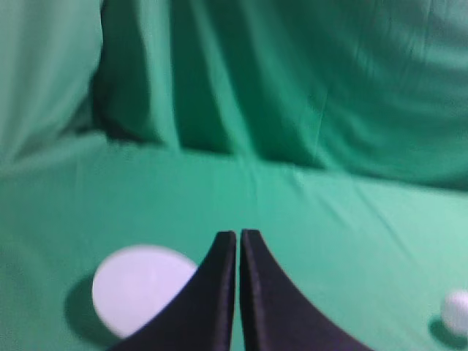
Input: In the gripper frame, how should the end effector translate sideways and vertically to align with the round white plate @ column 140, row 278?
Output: Go 9.9cm to the left and 16.9cm down.
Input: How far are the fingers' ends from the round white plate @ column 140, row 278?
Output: 28.0cm, roughly.
